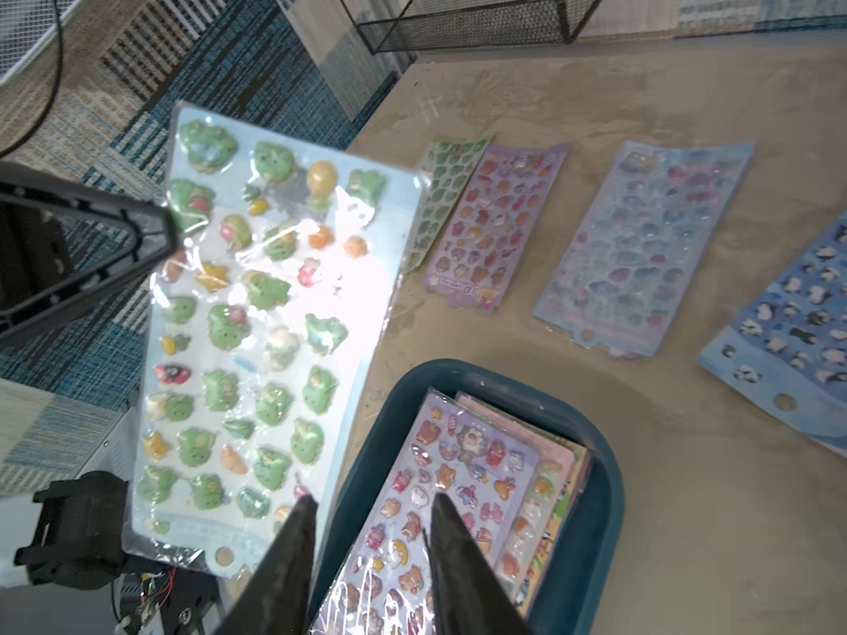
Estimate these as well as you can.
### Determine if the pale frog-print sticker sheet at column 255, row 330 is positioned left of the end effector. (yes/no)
yes

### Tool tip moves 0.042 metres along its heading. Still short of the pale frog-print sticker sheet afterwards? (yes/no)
yes

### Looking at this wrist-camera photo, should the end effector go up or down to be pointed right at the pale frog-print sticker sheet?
up

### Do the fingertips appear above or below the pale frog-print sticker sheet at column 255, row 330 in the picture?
below

